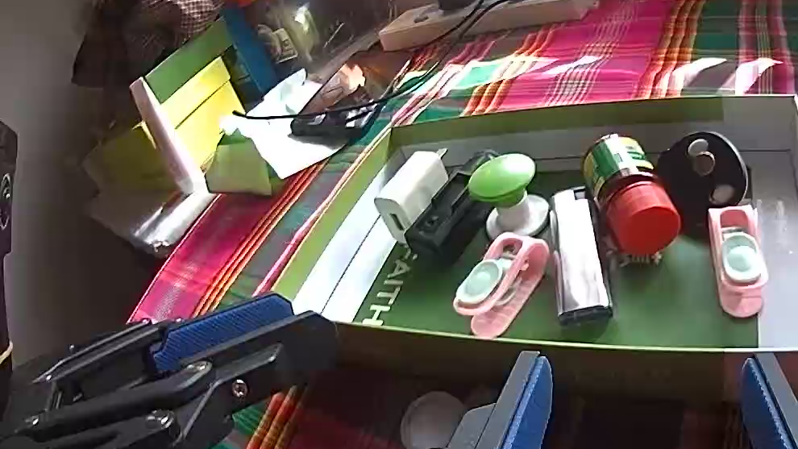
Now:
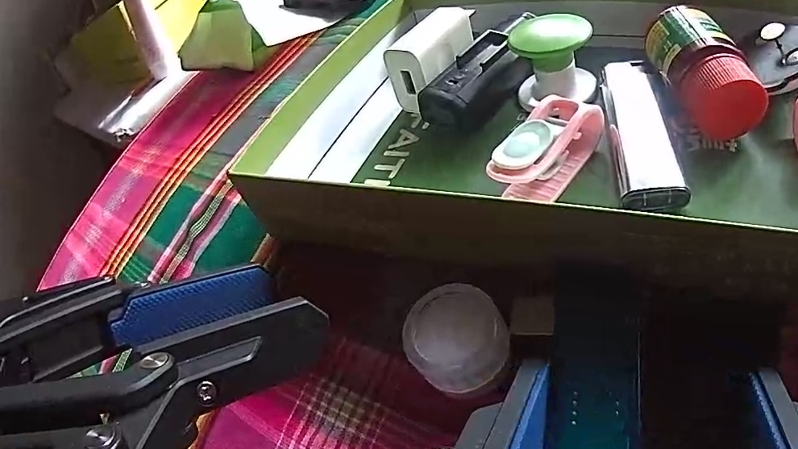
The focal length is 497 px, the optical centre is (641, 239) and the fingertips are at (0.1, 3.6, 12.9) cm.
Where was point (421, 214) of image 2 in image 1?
[406, 344]
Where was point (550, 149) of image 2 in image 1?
[502, 282]
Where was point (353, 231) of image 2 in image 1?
[360, 353]
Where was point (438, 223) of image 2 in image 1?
[419, 351]
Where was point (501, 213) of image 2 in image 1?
[463, 344]
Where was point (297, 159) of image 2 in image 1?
[314, 291]
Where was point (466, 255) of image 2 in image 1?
[442, 372]
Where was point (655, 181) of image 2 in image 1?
[585, 301]
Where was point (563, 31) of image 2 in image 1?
[511, 175]
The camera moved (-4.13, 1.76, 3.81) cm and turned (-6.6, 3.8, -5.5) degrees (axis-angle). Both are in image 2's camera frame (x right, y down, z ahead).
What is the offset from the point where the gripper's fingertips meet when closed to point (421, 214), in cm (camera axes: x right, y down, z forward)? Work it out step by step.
In image 1: (406, 344)
Lens distortion: too large to triangulate
Depth ≈ 12.6 cm
Right of the camera ≈ -6.0 cm
Down from the camera ≈ -0.7 cm
Offset = (right, down, depth) - fingertips = (-6.0, -0.7, 12.6) - (0.1, 3.6, 12.9) = (-6.1, -4.3, -0.3) cm
Between the fingers? no
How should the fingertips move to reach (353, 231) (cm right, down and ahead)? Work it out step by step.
In image 1: (360, 353)
Lens distortion: too large to triangulate
Depth ≈ 14.0 cm
Right of the camera ≈ -9.2 cm
Down from the camera ≈ -0.3 cm
Offset = (right, down, depth) - fingertips = (-9.2, -0.3, 14.0) - (0.1, 3.6, 12.9) = (-9.3, -3.9, 1.1) cm
Between the fingers? no
